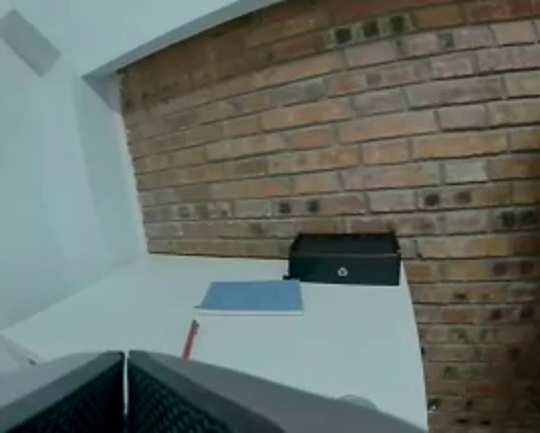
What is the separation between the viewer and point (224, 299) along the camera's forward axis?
2.223ft

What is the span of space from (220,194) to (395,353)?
2.033ft

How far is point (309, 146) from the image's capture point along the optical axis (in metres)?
0.825

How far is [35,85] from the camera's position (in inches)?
29.66

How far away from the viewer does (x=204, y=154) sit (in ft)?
2.969

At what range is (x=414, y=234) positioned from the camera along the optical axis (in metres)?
0.802

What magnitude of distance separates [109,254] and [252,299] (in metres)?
0.517

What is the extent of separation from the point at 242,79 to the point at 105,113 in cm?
47.3

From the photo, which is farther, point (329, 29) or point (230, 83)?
point (230, 83)

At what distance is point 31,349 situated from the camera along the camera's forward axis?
450 mm

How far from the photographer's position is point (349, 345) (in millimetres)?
511

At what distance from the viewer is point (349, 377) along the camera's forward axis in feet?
1.439

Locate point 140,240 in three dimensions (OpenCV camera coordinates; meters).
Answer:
(-0.450, 0.090, 1.018)

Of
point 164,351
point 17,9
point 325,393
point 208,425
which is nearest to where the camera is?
point 208,425

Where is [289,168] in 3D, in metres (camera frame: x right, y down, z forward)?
(0.053, -0.127, 0.850)

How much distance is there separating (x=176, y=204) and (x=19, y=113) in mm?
607

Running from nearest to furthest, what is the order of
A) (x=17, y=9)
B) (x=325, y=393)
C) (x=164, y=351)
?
(x=325, y=393) → (x=164, y=351) → (x=17, y=9)

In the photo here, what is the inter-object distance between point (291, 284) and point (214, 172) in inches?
15.69

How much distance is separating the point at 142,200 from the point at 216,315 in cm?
57.4

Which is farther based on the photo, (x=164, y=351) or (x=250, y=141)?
(x=250, y=141)

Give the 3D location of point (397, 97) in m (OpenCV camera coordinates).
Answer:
(0.317, -0.271, 0.746)

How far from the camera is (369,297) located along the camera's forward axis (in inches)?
25.98
